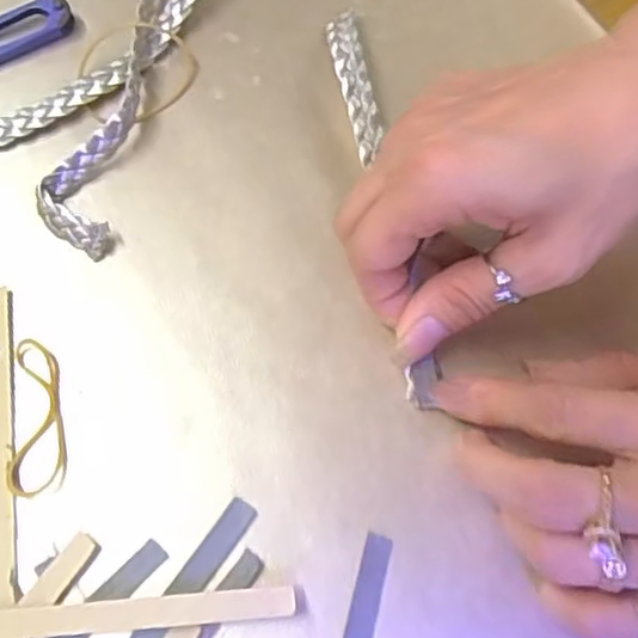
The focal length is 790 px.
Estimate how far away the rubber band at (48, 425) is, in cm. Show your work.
Opposite edges: (39, 341), (29, 500)
Physical size ≈ 5.5 cm
Size in the image = √((39 − 29)² + (500 − 341)²) = 159 px
Depth = focal length × physical size / size in the image = 790 × 5.5 / 159 = 27.3 cm
